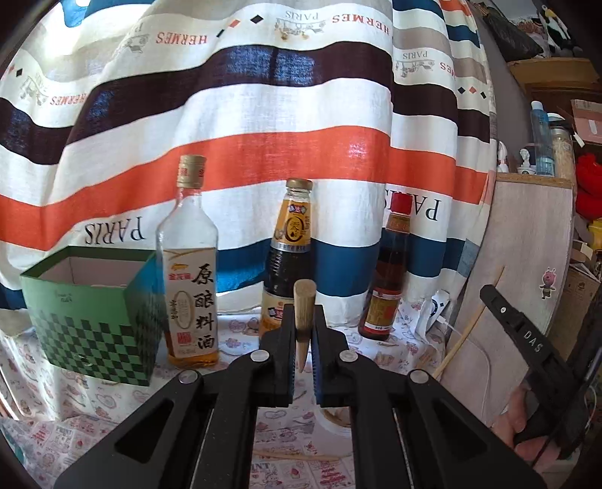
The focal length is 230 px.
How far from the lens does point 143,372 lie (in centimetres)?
19.0

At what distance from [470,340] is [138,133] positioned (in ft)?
2.104

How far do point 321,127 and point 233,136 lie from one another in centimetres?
10.6

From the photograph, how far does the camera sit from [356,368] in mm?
70

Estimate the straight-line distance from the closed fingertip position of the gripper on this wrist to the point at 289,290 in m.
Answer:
0.160

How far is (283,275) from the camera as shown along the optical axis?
286 mm

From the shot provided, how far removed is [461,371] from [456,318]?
4.50 inches

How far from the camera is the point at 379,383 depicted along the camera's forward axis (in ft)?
0.198

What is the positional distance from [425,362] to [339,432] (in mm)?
255

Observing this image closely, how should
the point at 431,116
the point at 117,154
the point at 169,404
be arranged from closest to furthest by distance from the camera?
the point at 169,404
the point at 117,154
the point at 431,116

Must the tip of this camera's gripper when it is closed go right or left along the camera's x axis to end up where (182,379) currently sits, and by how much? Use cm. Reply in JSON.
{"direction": "left", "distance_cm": 3.6}

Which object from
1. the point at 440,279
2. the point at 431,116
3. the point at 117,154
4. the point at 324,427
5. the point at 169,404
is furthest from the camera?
the point at 440,279

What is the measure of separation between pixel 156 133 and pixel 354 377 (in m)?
0.328

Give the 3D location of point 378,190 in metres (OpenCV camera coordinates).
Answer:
(0.095, -0.074, 0.261)

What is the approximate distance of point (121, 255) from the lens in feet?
0.830

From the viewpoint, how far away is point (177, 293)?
0.218 meters

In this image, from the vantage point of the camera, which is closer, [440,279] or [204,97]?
[204,97]

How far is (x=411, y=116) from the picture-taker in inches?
12.28

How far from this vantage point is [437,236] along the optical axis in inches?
12.91

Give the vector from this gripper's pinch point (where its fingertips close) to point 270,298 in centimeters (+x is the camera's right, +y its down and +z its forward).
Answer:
(-3.8, 2.6, 16.3)

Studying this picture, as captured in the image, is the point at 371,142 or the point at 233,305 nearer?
the point at 371,142

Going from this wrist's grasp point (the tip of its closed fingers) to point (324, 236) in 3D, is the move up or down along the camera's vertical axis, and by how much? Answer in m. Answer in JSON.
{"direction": "up", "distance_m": 0.052}

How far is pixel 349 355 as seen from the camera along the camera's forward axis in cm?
7.7

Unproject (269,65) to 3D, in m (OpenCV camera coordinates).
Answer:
(-0.038, -0.234, 0.220)

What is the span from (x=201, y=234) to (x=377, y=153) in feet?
0.707

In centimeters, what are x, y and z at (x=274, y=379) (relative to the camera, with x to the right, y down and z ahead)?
(-0.8, 4.2, 6.7)

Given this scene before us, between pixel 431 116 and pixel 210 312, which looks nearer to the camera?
pixel 210 312
